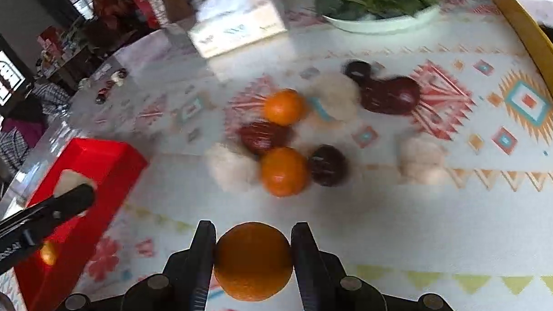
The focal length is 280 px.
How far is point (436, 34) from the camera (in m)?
0.236
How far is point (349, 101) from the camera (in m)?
0.204
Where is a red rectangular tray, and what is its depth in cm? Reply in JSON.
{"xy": [114, 165], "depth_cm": 27.8}
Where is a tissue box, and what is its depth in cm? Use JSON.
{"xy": [215, 36], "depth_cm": 39.3}
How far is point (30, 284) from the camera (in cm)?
27.2
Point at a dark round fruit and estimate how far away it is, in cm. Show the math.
Pixel: (327, 163)
Edge pixels: (313, 152), (342, 181)
Size in pixels = sqrt((342 - 313)**2 + (181 - 152)**2) = 41 px
Real size ~ 2.8 cm
Depth = focal length * real size / size in pixels = 280 * 2.8 / 41 = 19.1 cm
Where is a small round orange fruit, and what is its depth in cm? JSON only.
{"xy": [253, 262], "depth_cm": 10.6}
